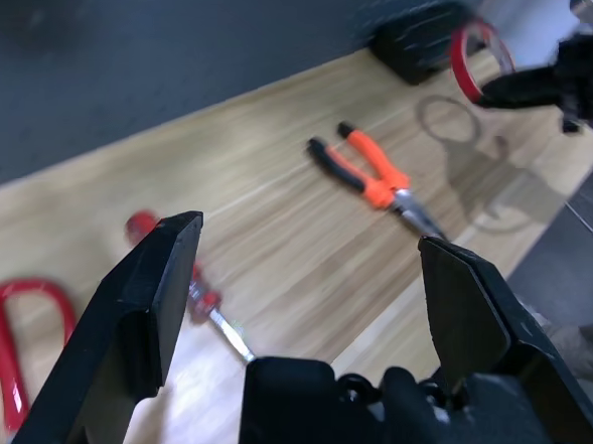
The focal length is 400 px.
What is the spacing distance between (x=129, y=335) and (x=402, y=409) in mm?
53

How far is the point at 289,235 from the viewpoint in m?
0.307

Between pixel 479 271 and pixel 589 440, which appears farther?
pixel 479 271

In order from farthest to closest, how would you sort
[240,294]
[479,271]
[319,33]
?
[319,33]
[240,294]
[479,271]

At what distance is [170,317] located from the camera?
9.2cm

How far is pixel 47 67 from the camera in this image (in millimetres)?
232

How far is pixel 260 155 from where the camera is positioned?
0.349m

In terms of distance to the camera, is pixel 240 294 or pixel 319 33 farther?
pixel 319 33

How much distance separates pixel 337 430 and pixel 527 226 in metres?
0.366

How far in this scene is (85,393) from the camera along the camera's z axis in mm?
61

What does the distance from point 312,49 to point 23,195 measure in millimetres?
305

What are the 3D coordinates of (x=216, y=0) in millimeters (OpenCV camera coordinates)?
(-59, -164, 290)

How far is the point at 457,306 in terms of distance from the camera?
100mm

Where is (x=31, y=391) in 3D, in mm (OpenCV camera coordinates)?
(-147, 94, 216)

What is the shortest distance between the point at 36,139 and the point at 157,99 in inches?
3.67

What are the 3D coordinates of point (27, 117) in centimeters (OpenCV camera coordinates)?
(-16.9, -6.6, 24.4)

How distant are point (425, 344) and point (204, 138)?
243 millimetres

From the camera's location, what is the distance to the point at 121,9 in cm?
24.1

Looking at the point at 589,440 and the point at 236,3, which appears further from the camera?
the point at 236,3

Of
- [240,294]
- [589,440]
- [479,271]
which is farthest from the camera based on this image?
[240,294]

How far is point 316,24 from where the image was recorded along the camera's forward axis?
400mm

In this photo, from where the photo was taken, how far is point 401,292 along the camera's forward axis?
0.975 ft
